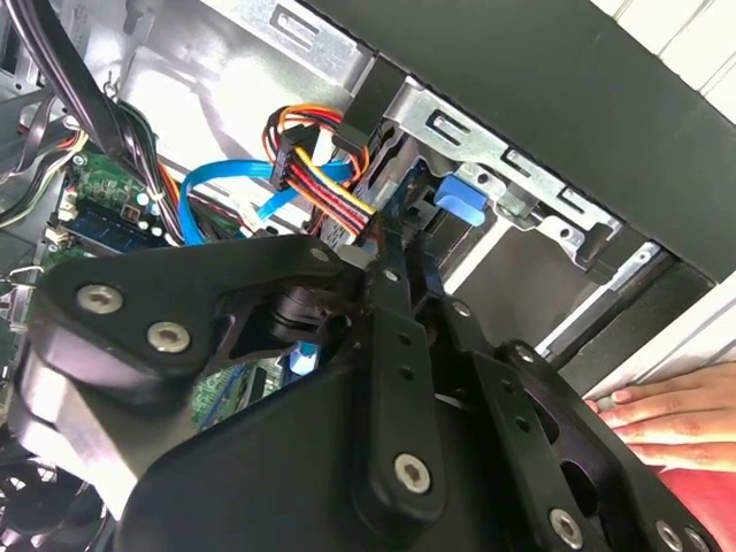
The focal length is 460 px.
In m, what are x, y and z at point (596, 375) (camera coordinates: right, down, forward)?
(0.085, 0.038, 0.168)

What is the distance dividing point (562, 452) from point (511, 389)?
2.3 centimetres

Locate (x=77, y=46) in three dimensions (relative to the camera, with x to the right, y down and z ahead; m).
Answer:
(-0.137, -0.107, 0.214)

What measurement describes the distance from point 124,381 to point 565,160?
0.118 m

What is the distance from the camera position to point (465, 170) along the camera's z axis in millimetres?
142

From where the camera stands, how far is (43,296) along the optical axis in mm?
67

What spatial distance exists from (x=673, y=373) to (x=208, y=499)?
18.31 inches

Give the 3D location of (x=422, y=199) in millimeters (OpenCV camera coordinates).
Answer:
(19, -24, 152)

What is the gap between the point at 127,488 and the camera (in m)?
0.063

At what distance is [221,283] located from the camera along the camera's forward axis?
3.46 inches

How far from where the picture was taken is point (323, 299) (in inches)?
4.41

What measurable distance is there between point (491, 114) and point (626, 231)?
62 mm

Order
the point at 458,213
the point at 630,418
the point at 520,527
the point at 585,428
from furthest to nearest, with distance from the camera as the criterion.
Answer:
the point at 630,418 > the point at 458,213 > the point at 585,428 > the point at 520,527

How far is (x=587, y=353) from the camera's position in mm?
162

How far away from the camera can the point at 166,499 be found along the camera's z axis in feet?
0.179

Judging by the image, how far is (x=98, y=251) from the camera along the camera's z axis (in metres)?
0.303

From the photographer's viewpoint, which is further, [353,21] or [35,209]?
[35,209]

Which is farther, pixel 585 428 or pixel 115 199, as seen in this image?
pixel 115 199

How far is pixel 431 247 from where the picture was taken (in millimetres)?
156

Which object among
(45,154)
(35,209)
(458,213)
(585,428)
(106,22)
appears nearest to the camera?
(585,428)

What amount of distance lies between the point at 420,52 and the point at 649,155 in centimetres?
7.0

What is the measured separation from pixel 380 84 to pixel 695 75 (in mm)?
264
